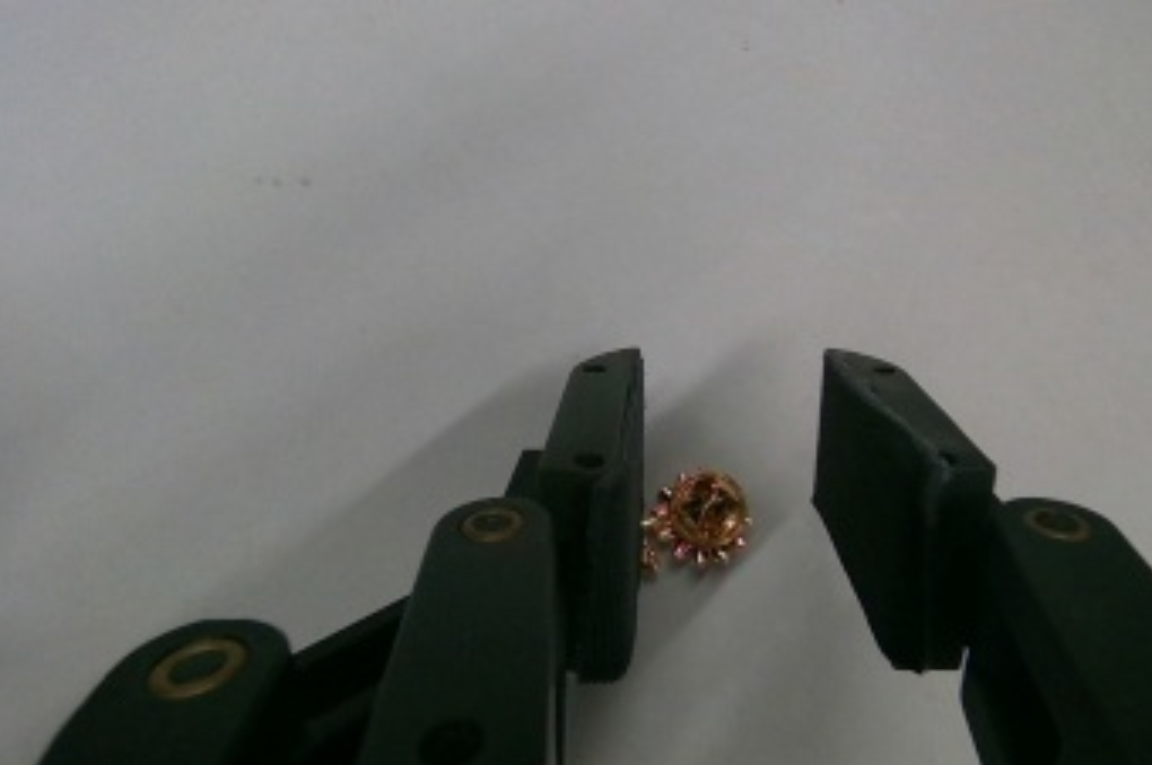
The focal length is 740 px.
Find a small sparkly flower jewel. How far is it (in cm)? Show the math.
Pixel: (699, 519)
Endpoints: (684, 474), (701, 567)
Span in the image = √((701 − 684)² + (567 − 474)²) = 95 px
Physical span ≈ 1.4 cm
Distance = focal length × physical span / span in the image = 740 × 1.4 / 95 = 10.9 cm
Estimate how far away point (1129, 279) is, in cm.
15.2
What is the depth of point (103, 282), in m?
0.097
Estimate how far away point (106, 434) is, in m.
0.093
